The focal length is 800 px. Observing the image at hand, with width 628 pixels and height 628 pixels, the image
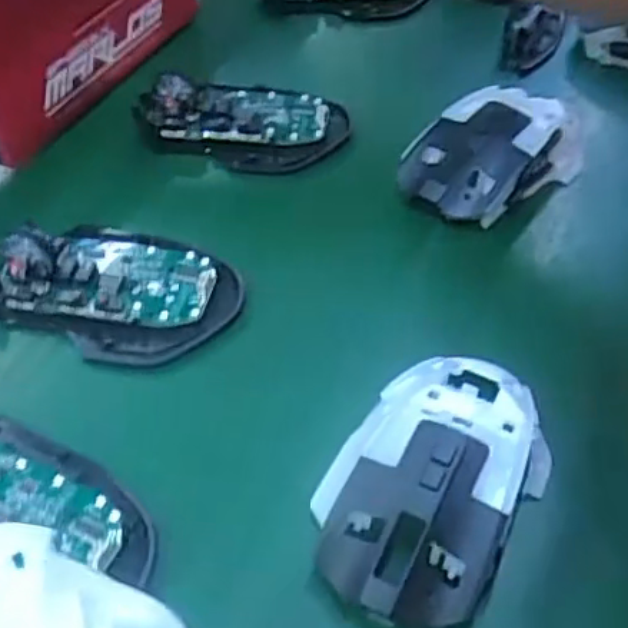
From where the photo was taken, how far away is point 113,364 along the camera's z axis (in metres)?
0.34

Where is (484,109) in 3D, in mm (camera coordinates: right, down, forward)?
(85, -102, 404)

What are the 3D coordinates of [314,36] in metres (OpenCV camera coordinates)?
(0.000, -0.185, 0.537)

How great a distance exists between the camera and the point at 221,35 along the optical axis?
535mm

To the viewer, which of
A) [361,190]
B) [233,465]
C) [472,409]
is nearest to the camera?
[472,409]

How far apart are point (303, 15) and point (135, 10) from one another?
120 mm

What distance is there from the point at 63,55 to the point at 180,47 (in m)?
0.11

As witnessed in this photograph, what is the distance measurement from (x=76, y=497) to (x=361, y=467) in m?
0.10

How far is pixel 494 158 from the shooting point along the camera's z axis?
15.21 inches

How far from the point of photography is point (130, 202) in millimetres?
419

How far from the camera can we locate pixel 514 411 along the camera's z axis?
11.49 inches

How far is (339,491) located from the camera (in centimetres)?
27.8

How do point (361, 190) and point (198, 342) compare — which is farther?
point (361, 190)

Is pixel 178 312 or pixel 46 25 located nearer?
pixel 178 312

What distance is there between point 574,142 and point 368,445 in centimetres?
21.9

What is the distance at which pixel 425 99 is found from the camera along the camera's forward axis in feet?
1.77

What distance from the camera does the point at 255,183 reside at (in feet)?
1.38

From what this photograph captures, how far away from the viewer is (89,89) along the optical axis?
0.46 metres

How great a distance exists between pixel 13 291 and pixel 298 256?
135mm

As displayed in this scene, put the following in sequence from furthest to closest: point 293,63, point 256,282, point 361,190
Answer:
point 293,63
point 361,190
point 256,282

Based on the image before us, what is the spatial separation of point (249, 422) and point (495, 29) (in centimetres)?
32.3

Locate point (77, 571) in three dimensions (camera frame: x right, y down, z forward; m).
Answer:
(-0.046, 0.050, 0.153)

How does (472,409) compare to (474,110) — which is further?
(474,110)
